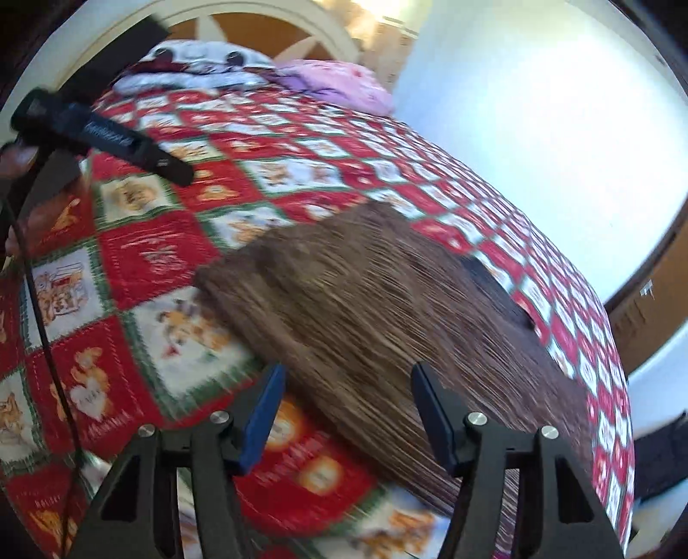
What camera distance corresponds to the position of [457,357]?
0.188 m

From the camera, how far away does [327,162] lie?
0.403 m

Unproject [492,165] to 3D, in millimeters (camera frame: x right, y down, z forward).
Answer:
(1193, -1068, 1737)

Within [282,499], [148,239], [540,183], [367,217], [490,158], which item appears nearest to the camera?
[282,499]

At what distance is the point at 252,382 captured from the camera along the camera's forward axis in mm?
137

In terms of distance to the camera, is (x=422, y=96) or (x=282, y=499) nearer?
(x=282, y=499)

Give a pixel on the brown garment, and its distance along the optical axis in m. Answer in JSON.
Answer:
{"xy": [366, 310], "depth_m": 0.188}

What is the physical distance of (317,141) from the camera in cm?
46.4

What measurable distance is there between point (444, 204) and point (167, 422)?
0.558 meters

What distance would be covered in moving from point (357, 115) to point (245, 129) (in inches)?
25.38

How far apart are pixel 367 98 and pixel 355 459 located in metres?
1.337

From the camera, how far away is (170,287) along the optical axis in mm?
155

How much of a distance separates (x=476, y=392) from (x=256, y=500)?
163 millimetres

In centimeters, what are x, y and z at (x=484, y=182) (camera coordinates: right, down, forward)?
(64.0, -52.8, 103.0)

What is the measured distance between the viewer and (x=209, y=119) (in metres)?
0.375

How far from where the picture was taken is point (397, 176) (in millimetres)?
510

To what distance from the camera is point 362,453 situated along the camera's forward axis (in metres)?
0.129

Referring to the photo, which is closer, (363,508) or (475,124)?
(363,508)
